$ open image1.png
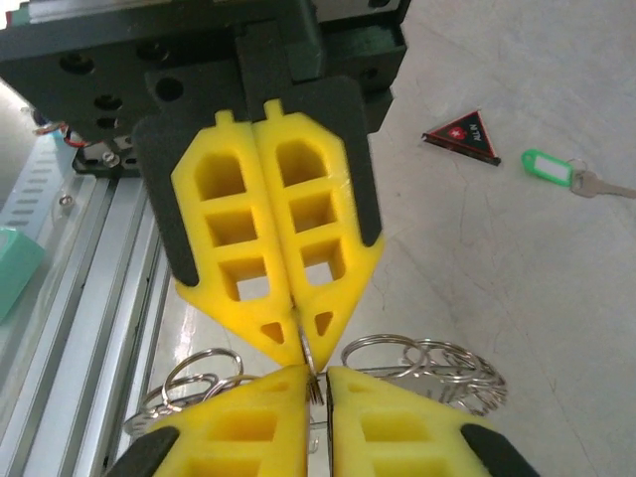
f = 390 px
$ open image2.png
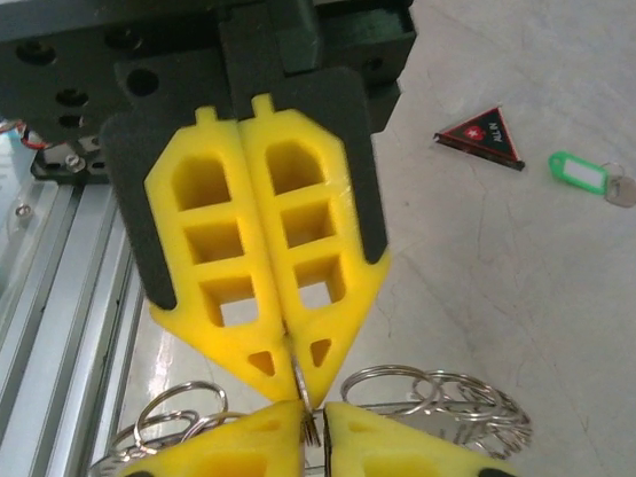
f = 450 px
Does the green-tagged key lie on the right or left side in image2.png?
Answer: right
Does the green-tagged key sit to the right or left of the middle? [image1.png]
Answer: right
